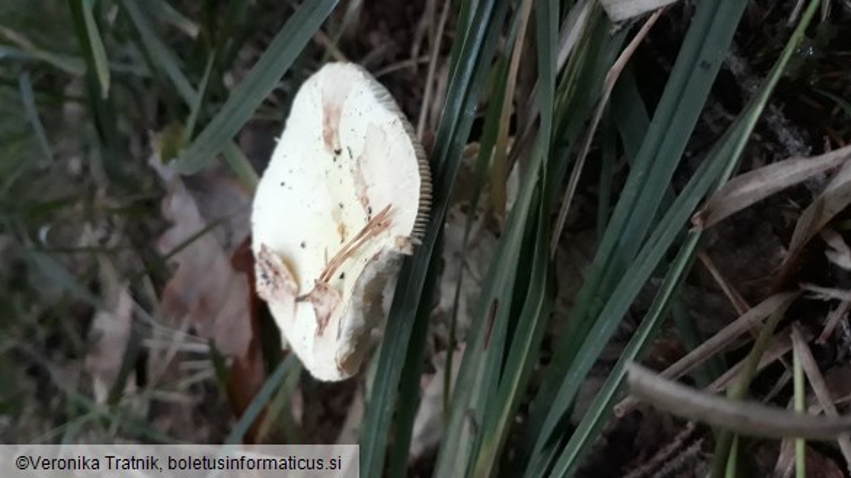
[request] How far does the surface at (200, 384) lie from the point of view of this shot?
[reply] 32.6 centimetres
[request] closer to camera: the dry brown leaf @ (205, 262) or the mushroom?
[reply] the mushroom
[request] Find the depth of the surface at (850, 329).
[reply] 22.3 centimetres
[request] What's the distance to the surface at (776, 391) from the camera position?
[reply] 23.2 centimetres
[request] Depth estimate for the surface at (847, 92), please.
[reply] 23.0 centimetres
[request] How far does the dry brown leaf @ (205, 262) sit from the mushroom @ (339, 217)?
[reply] 8.1 centimetres
